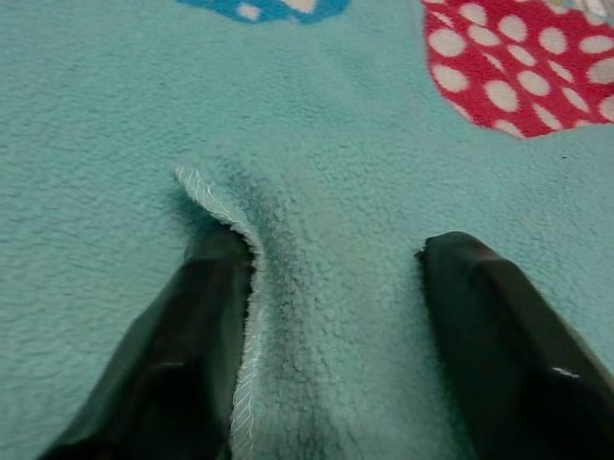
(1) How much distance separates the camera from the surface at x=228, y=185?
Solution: 3.6 in from the camera.
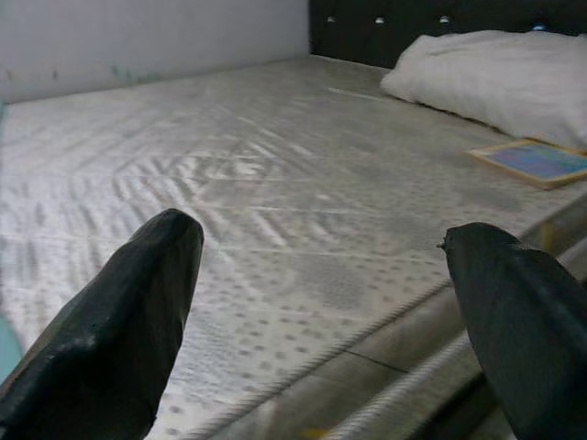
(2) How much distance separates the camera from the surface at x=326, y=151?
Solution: 28.9 in from the camera.
